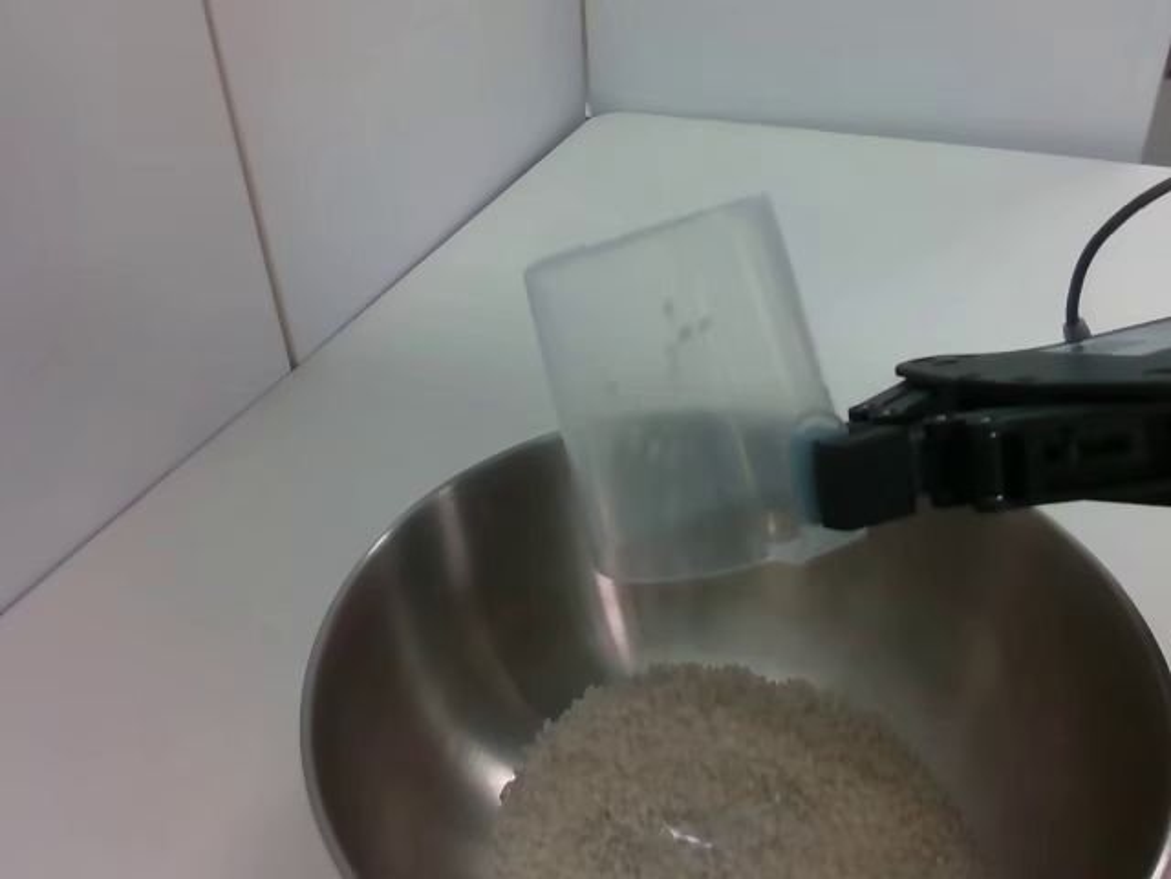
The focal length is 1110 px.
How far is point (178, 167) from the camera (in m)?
0.484
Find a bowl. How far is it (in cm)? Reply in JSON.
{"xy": [970, 627], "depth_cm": 35.2}
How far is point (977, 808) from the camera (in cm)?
33.7
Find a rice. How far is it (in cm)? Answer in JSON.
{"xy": [681, 770], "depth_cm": 36.4}
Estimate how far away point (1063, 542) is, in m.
0.322
